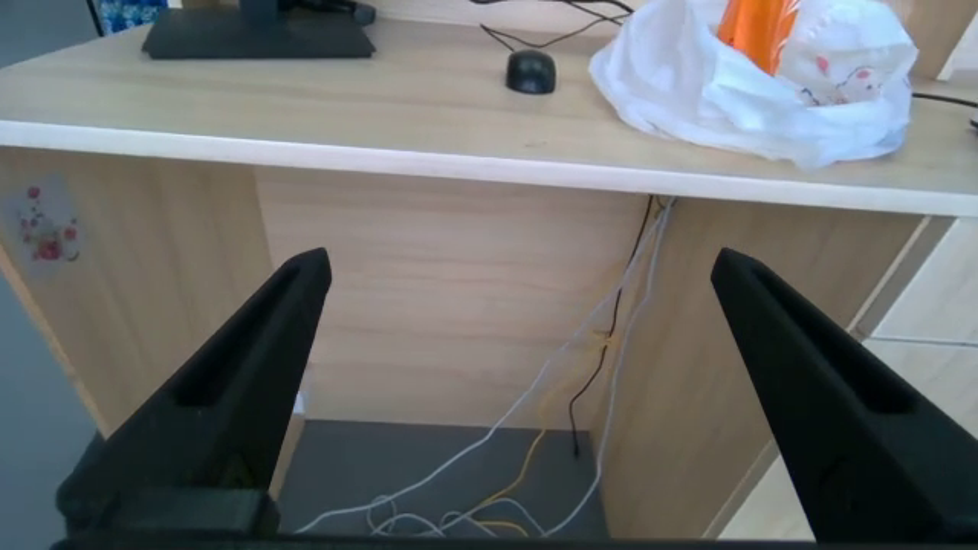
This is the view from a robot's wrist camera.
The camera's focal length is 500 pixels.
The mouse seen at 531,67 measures 50 millimetres across.
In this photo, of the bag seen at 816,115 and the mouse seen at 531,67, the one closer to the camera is the bag.
